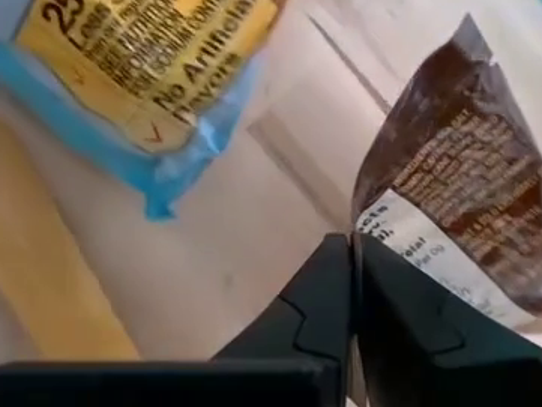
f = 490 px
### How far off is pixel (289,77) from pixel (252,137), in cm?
2.4 centimeters

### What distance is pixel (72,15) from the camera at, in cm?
8.6 centimeters

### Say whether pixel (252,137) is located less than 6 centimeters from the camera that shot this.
nope

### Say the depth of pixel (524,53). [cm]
20.0 centimeters

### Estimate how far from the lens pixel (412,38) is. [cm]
17.4 centimeters

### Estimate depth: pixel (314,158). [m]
0.152 meters

